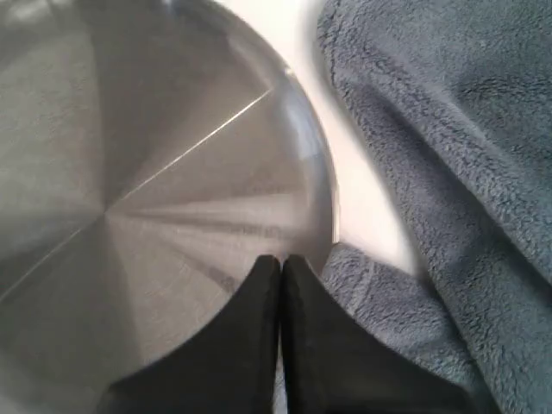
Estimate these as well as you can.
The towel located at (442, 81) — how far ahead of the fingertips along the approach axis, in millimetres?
about 95 mm
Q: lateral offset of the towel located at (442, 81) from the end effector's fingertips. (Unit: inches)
right 2.9 in
